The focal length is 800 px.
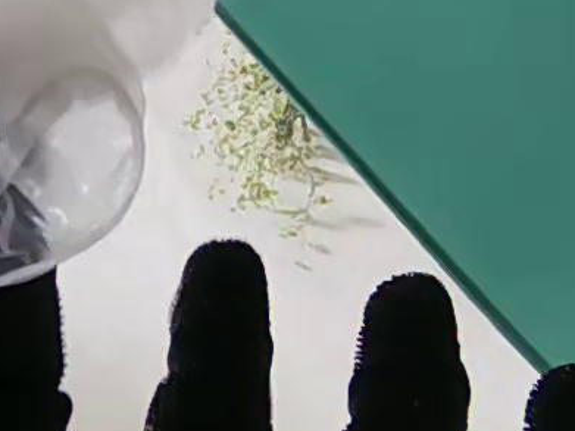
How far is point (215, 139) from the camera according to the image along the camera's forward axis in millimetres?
784

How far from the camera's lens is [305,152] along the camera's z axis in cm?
73.7

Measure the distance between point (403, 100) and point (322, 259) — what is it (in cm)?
39.0

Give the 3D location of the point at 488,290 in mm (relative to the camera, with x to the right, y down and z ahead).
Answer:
(69, 26, 303)

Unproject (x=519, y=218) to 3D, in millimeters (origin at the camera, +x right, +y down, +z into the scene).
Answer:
(81, 1, 307)

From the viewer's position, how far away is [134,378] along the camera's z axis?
76.2 cm

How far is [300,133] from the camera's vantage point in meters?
0.744

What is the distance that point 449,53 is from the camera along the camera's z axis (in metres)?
0.329

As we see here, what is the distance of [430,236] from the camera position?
1.024ft

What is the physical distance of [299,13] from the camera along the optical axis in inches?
13.96

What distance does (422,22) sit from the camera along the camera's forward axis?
336 mm

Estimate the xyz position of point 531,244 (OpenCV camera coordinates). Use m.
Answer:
(0.084, 0.010, 0.304)

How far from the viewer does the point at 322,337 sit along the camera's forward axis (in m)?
0.695
